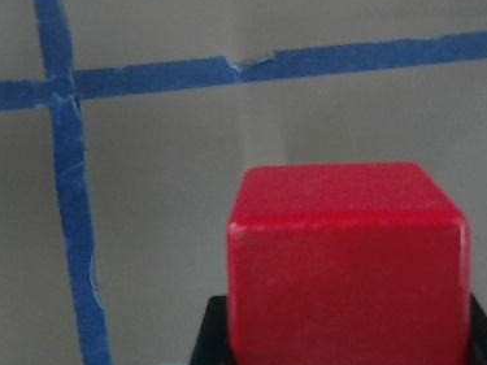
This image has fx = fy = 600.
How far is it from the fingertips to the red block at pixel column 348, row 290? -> 0.039 meters
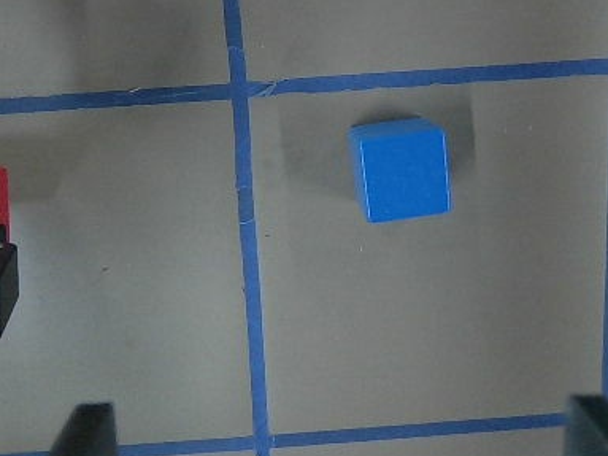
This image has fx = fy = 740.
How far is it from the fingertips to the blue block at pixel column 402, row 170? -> 0.264 meters
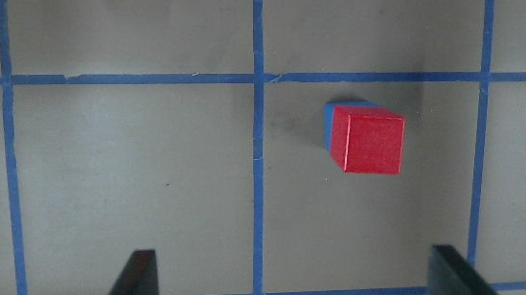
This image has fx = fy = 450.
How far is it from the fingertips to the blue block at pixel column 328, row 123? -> 0.285 meters
